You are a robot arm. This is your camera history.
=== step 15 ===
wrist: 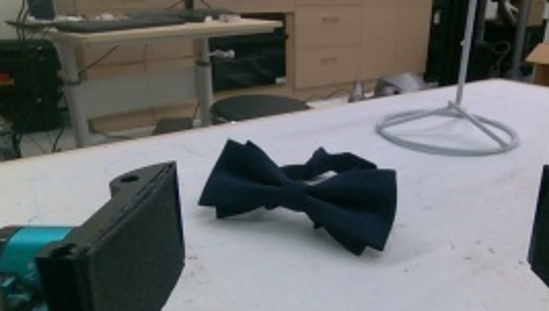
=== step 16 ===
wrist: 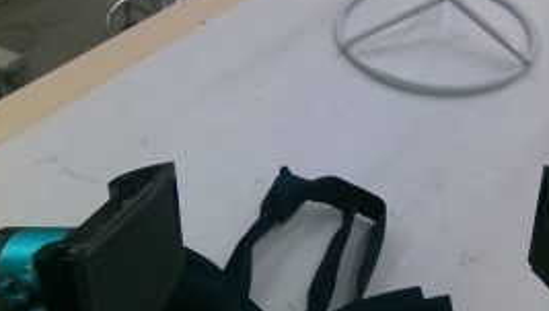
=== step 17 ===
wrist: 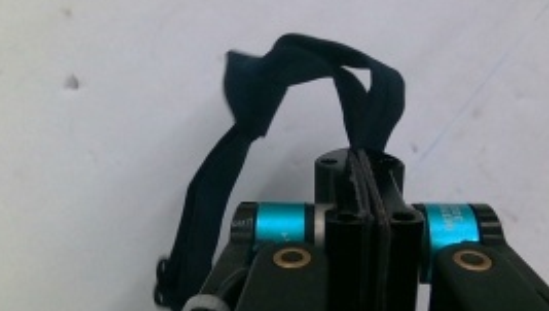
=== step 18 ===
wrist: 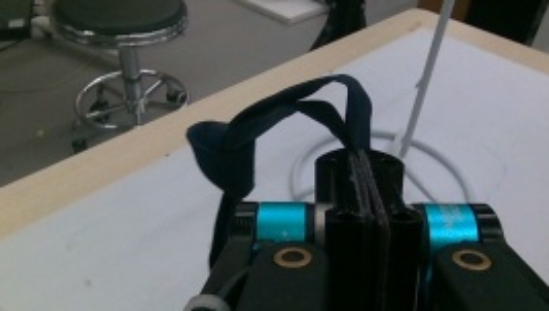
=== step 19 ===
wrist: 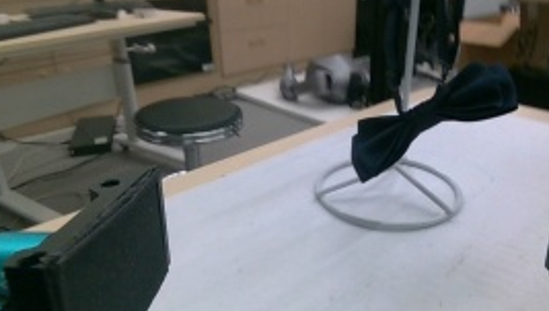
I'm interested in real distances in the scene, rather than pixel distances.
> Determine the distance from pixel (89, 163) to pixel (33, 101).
About 1.3 feet.
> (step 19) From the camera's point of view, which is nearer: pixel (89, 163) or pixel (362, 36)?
Pixel (89, 163).
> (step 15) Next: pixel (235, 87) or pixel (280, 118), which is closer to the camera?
Pixel (280, 118).
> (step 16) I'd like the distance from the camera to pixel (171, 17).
About 1.3 feet.
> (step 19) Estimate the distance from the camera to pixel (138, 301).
About 0.3 feet.
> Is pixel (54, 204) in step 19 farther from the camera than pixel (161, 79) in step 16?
Yes.
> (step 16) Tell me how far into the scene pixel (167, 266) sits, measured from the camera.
About 0.3 feet.
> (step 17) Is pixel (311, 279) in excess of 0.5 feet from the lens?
No.
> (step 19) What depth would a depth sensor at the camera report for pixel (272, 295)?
About 1.0 feet.
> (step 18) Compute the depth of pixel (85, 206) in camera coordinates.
About 1.0 feet.
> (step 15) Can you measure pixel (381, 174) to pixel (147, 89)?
About 5.9 feet.
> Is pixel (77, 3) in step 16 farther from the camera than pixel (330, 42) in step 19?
No.
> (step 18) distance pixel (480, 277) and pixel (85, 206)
About 0.9 feet.
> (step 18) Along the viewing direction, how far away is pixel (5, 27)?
About 6.1 feet.
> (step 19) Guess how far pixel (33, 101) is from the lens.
About 5.7 feet.
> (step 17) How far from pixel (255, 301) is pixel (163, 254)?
About 0.3 feet.
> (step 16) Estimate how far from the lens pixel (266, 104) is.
About 0.9 feet.
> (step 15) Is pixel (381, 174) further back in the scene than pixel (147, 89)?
No.
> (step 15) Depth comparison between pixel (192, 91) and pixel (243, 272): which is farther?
Pixel (192, 91).
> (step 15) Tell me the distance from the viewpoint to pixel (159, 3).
About 8.0 feet.
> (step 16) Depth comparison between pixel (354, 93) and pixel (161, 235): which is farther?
Pixel (354, 93).
